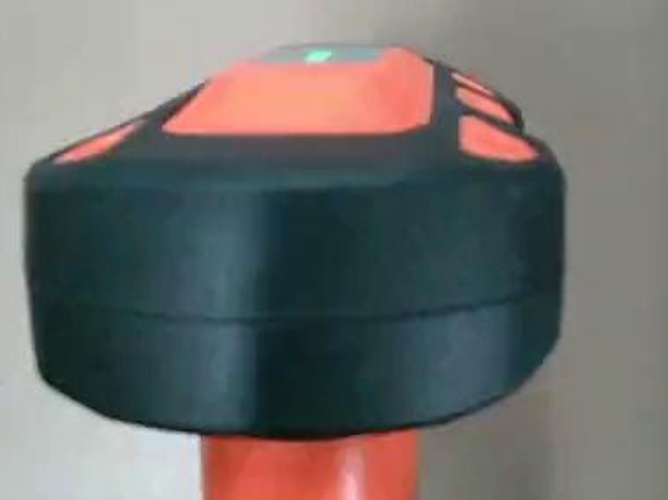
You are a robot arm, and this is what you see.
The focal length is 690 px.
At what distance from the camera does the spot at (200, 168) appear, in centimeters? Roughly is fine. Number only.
7
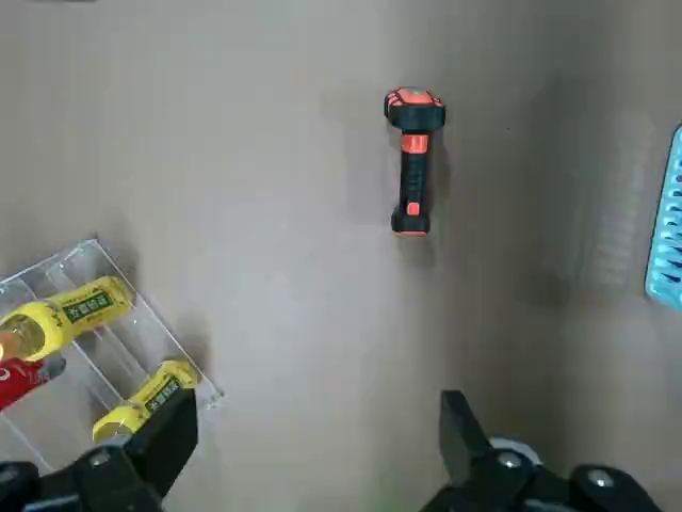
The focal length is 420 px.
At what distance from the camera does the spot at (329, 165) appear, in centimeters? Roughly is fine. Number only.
59
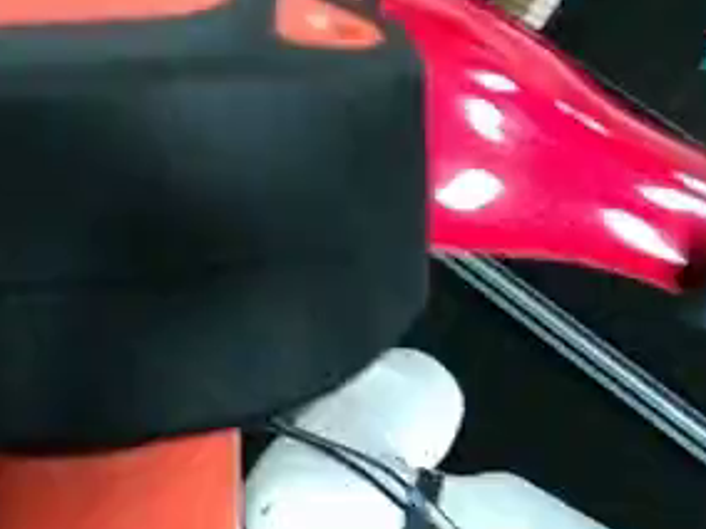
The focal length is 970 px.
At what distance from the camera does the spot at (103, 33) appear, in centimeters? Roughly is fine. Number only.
7
